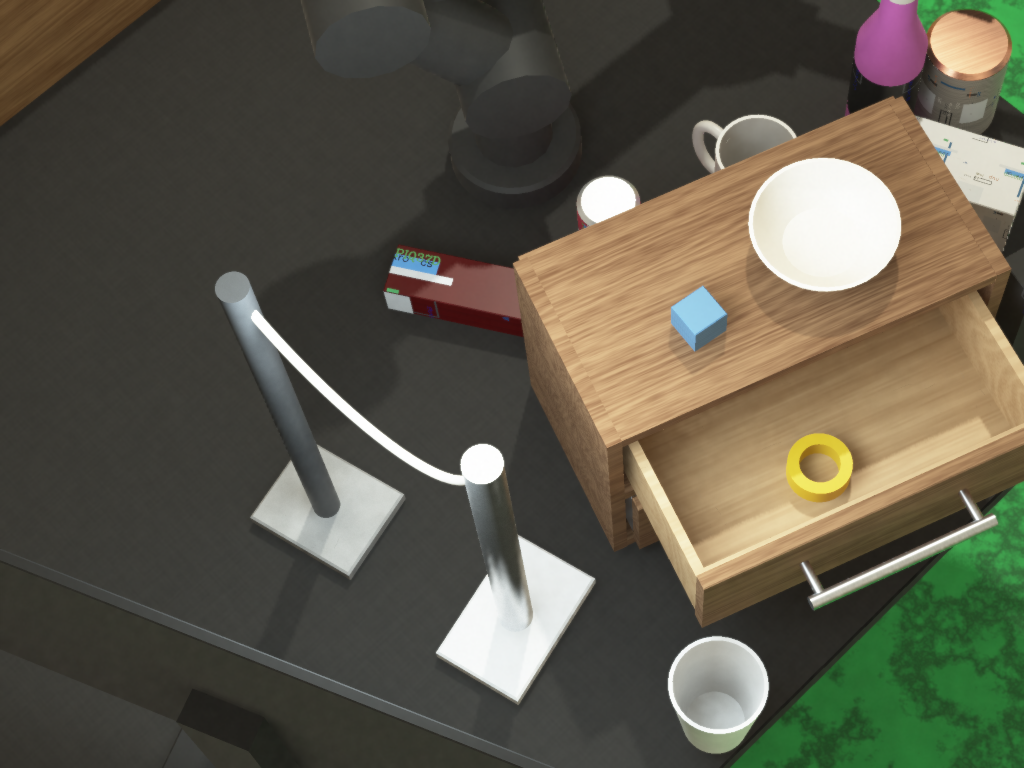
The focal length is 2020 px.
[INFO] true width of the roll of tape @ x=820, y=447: 0.05 metres
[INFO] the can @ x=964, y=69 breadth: 0.07 metres
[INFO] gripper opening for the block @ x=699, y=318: 0.04 metres
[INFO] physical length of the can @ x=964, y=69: 0.10 metres
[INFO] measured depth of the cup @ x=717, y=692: 1.63 metres
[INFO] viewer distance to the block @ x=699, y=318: 1.49 metres
